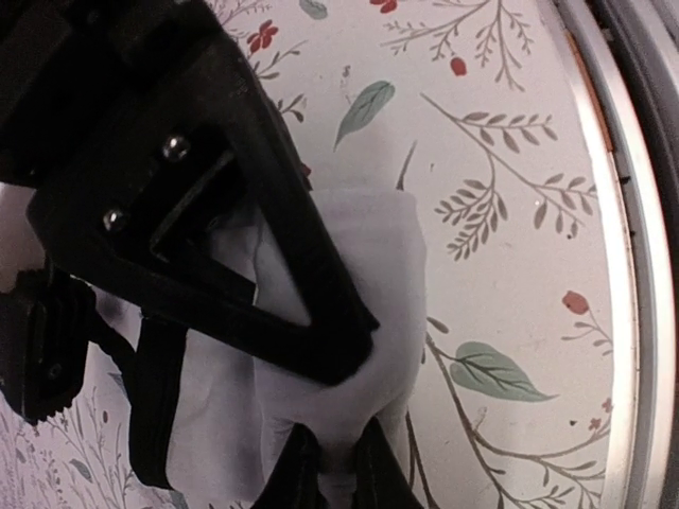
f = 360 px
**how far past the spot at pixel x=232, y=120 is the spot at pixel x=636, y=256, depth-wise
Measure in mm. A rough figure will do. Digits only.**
32

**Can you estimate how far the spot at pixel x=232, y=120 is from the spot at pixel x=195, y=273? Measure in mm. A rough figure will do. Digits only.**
45

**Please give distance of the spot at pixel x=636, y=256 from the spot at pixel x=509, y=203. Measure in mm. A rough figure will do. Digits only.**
60

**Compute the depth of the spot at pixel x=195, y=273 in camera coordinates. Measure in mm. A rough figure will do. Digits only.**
95

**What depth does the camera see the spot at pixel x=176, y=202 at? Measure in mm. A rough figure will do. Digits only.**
82

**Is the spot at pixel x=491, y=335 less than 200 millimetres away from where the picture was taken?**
Yes

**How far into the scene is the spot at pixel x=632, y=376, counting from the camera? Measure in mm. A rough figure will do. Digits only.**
95

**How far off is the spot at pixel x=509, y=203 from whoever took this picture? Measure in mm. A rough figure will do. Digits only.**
101

